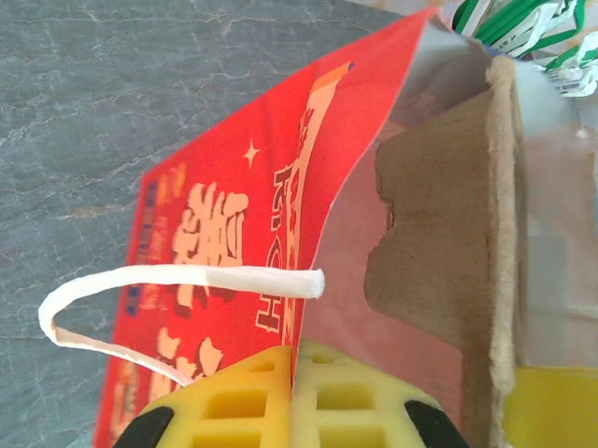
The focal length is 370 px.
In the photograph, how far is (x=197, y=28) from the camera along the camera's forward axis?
1.351 ft

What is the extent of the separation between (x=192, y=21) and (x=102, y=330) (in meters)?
0.341

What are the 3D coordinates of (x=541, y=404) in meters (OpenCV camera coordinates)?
(0.064, 0.047, 0.095)

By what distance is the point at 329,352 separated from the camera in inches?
3.29

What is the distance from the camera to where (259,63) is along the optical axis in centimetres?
42.8

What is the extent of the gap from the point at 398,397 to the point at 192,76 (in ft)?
1.328

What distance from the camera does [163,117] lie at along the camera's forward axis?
0.376 m

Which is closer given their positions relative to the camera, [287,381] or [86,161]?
[287,381]

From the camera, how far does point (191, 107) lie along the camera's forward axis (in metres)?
0.389

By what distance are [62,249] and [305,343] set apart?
31.1cm

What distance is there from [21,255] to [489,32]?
44.0 cm

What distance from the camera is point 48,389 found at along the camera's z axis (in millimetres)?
296

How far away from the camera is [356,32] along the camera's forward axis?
1.609ft

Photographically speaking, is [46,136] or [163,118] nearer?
[46,136]

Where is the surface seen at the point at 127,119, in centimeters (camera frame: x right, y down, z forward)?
(-16.6, -10.6, 36.4)

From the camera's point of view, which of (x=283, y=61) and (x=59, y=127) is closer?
(x=59, y=127)

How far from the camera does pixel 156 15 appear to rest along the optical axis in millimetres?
399
